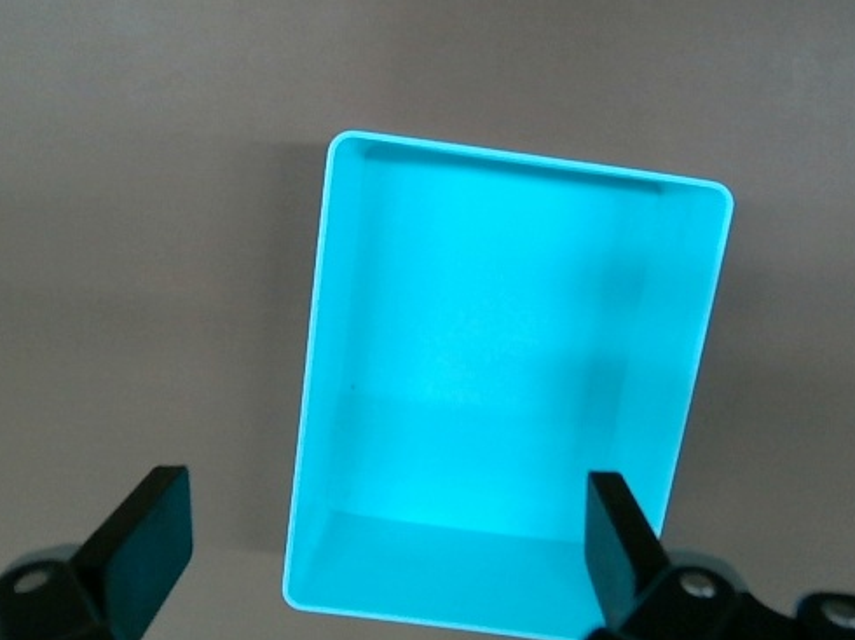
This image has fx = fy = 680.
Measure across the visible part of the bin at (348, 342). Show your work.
Physical span ~ 22.9 cm
Opposite edges: (306, 367), (686, 420)
Span in the image = sqrt((686 - 306)**2 + (420 - 367)**2) = 384 px
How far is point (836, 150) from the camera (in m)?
0.479
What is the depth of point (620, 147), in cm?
48.1
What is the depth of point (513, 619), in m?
0.437
